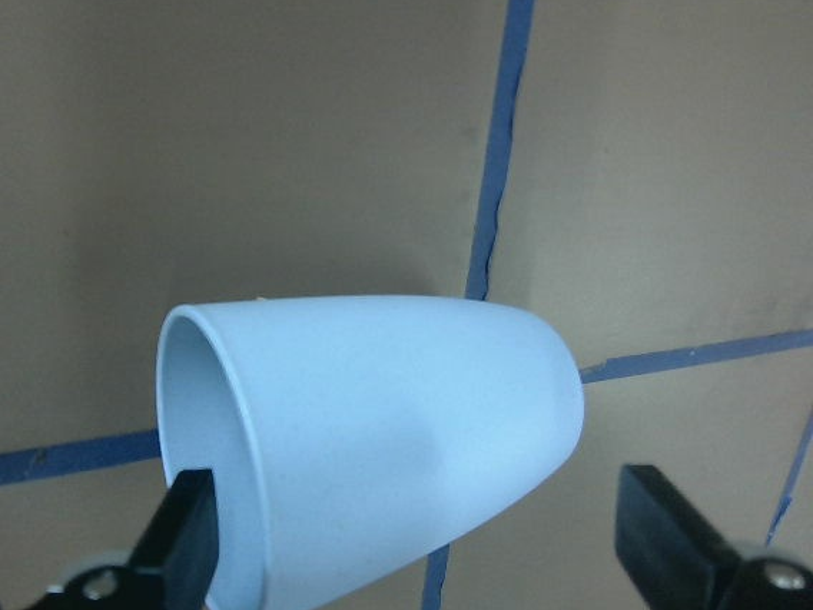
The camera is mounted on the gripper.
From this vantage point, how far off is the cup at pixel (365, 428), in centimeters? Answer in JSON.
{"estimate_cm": 14.2}
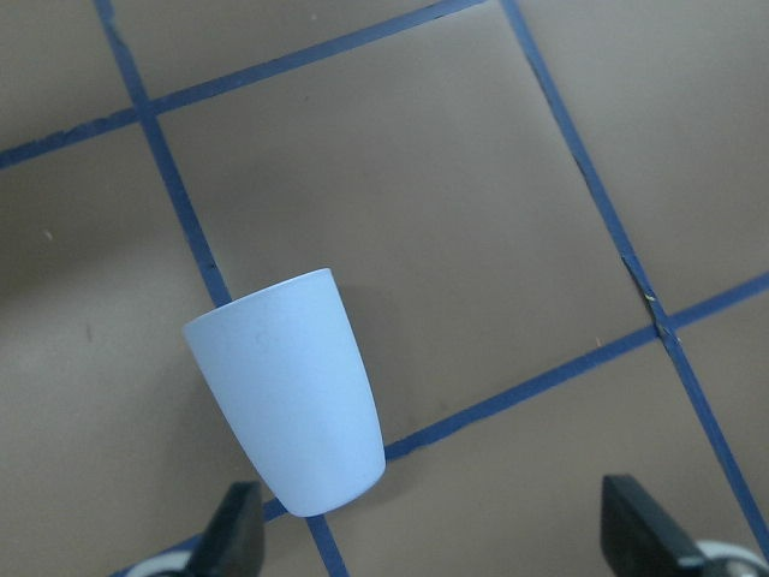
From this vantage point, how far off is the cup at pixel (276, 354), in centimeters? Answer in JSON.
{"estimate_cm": 24.6}
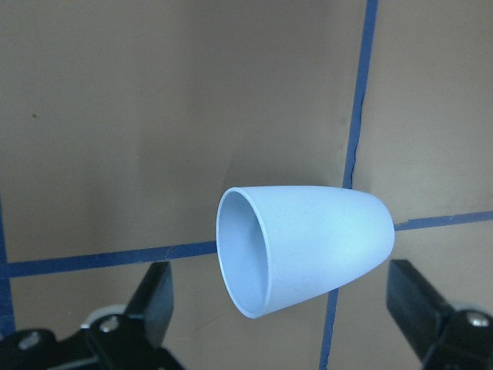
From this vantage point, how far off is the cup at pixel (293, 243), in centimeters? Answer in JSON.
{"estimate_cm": 19.5}
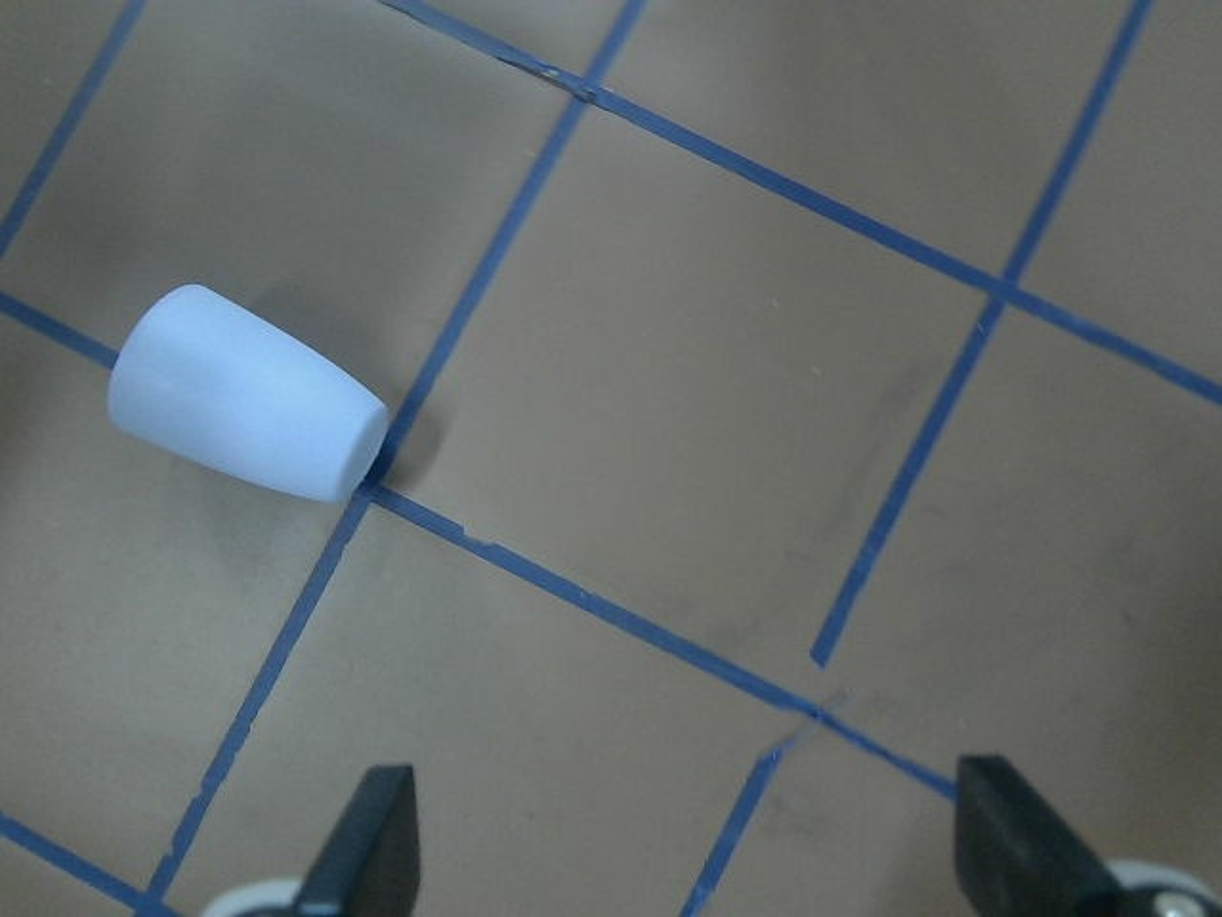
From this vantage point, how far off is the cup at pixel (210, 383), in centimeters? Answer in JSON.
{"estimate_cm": 40.9}
